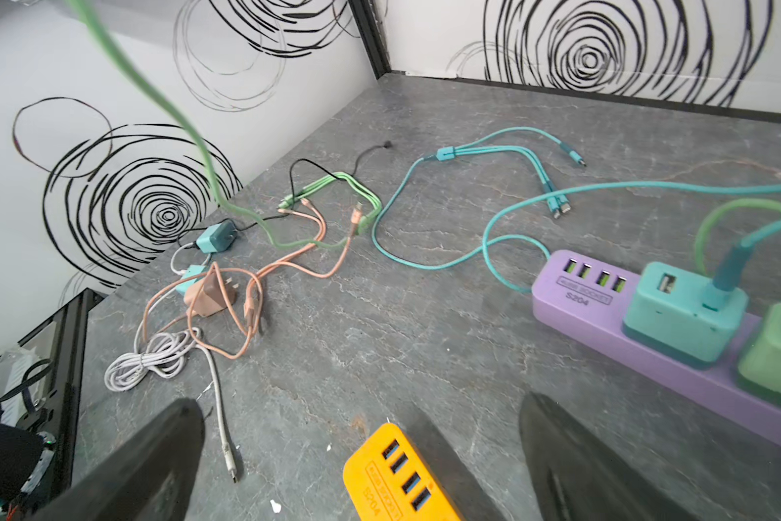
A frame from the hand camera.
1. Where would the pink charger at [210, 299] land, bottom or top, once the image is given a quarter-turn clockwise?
top
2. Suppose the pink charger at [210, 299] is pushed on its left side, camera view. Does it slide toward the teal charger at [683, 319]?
yes
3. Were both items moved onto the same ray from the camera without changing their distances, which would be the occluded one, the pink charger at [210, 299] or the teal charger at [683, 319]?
the pink charger
